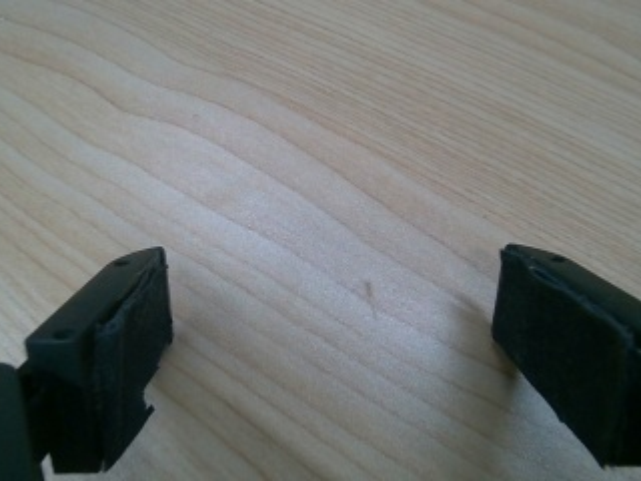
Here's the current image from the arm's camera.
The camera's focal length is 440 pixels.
[INFO] real distance pixel (585,213) to pixel (633,43) (m): 0.08
[INFO] pixel (97,261) camera distance (m): 0.11
[INFO] pixel (633,43) distance to camera (m): 0.16
[INFO] estimated depth of pixel (227,141) (m): 0.13
[INFO] pixel (169,187) depth (from camera) (m): 0.12
[INFO] pixel (169,187) ↔ pixel (227,141) distance (m): 0.02
